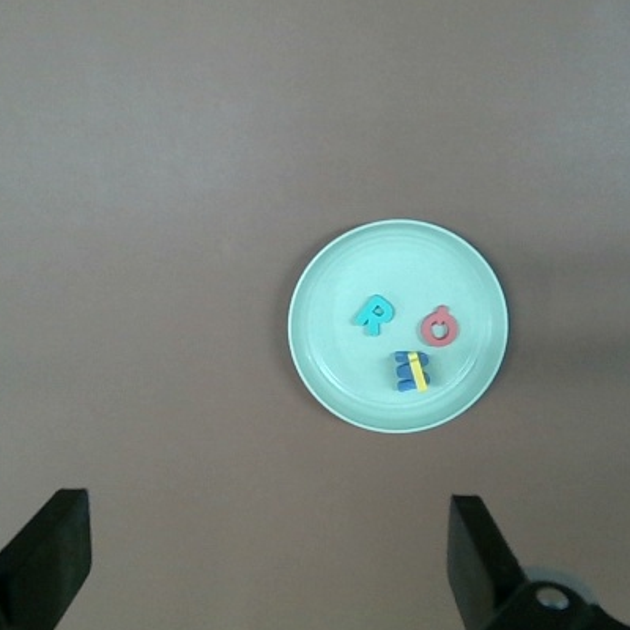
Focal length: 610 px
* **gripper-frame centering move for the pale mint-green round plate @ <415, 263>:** 0.108 m to the right, 0.055 m up
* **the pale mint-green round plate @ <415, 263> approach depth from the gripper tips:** 0.409 m
